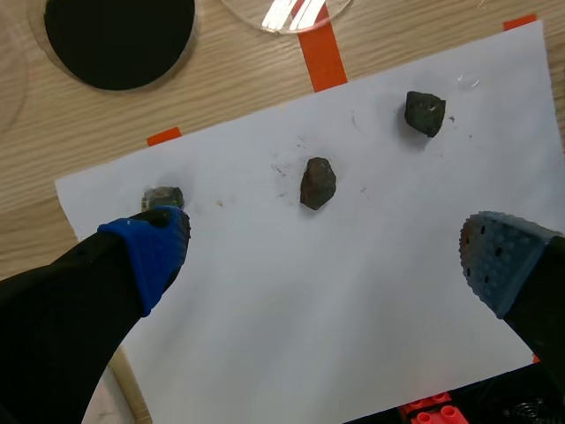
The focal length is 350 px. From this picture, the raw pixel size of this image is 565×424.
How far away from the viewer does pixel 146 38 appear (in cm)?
18.9

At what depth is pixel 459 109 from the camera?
205mm

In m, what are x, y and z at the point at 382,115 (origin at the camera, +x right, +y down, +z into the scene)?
(0.057, -0.061, 0.204)

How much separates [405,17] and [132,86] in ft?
0.523

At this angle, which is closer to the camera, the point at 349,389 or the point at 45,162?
the point at 45,162

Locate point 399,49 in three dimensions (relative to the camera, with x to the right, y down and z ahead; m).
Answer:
(0.066, -0.097, 0.199)

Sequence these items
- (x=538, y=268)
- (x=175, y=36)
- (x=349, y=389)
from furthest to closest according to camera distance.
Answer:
(x=349, y=389)
(x=175, y=36)
(x=538, y=268)

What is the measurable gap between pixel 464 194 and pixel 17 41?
27.2 cm

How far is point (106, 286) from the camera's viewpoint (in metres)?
0.080

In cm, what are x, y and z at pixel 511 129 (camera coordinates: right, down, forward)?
(13.6, -5.4, 20.7)

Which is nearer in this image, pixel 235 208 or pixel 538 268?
pixel 538 268

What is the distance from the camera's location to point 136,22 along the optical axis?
0.188m

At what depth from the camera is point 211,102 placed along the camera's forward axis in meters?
0.199

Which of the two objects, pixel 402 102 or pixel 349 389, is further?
pixel 349 389

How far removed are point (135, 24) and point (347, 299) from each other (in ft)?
0.660

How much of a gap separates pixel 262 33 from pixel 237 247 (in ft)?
0.409

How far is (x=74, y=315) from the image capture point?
0.071 meters

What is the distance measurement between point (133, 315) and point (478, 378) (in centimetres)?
23.4

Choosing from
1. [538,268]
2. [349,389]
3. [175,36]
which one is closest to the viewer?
[538,268]

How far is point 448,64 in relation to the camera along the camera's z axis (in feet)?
0.658

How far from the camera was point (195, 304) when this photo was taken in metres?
0.216

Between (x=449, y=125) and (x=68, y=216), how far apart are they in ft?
0.765

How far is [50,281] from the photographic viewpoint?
0.212 feet
